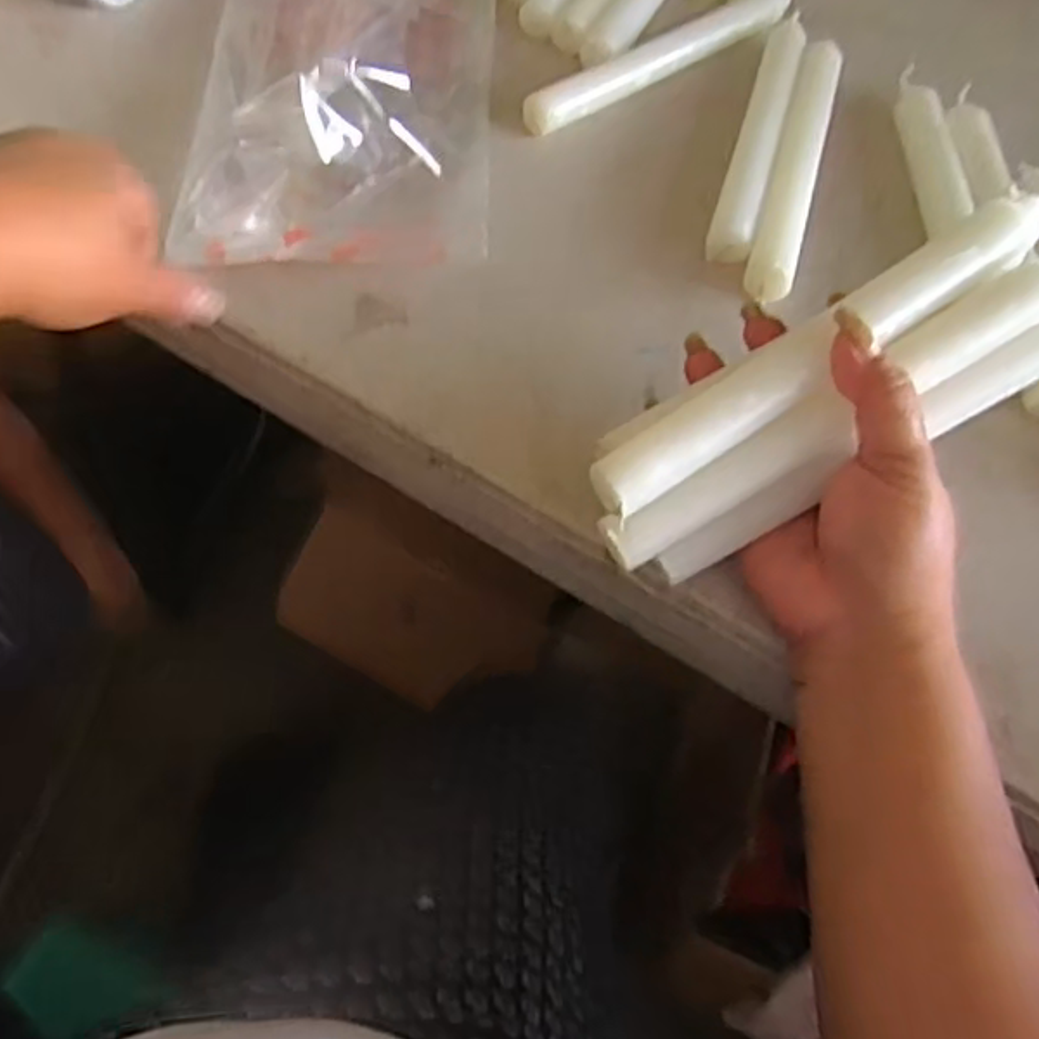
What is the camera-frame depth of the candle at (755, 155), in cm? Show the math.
Opposite edges: (789, 13), (721, 263)
Physical span parallel to the image plane ≈ 13.9 cm
Span in the image = √((789 − 721)² + (263 − 13)²) = 259 px
Focal length ≈ 970 px
Distance = focal length × physical span / span in the image = 970 × 13.9 / 259 = 52.1 cm
